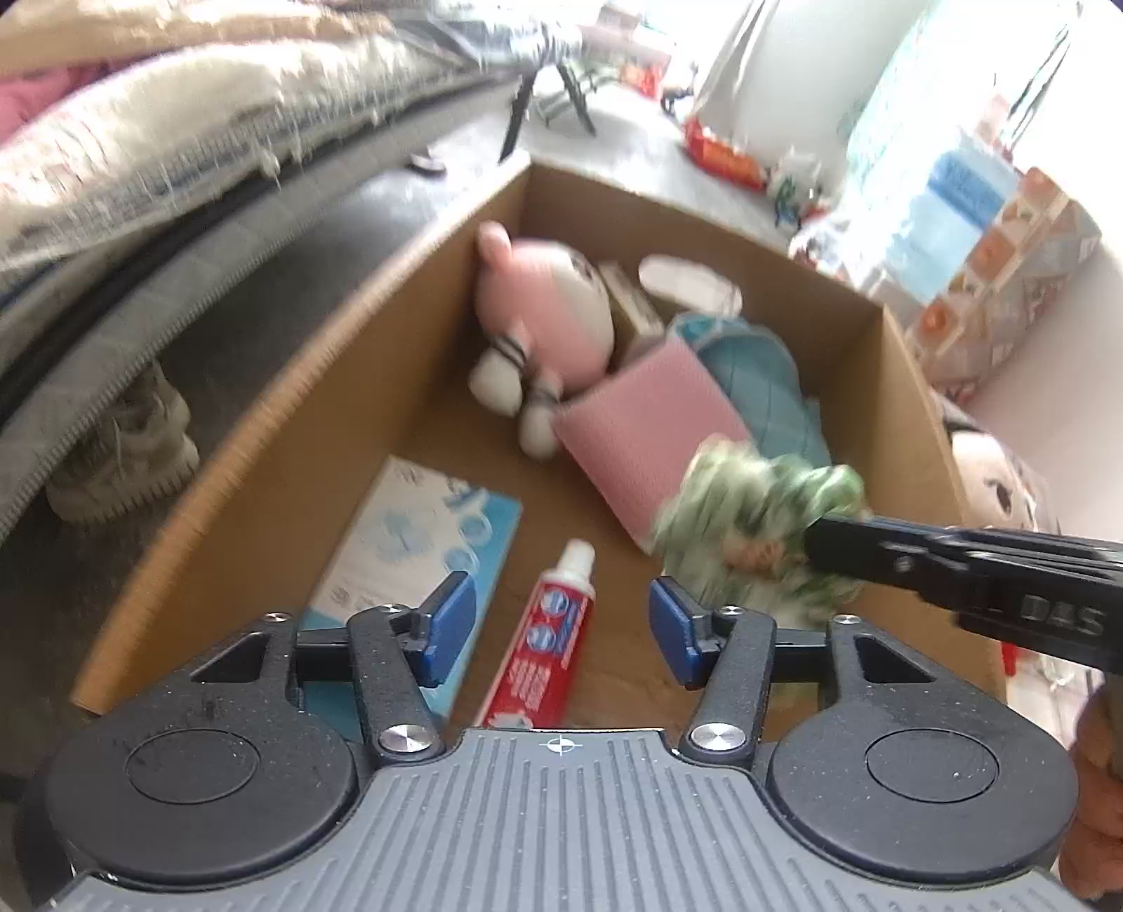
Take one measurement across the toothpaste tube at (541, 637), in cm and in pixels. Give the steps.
True span ≈ 2.6 cm
Edge pixels: (518, 628), (575, 652)
Span in the image = √((575 − 518)² + (652 − 628)²) = 62 px
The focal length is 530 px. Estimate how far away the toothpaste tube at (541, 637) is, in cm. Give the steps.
Distance = focal length × true span / span in the image = 530 × 2.6 / 62 = 22.2 cm
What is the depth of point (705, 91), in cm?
203.0
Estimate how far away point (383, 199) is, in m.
1.16
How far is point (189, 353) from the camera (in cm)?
73.8
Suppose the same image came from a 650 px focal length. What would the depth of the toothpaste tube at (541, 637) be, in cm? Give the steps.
Distance = focal length × true span / span in the image = 650 × 2.6 / 62 = 27.3 cm
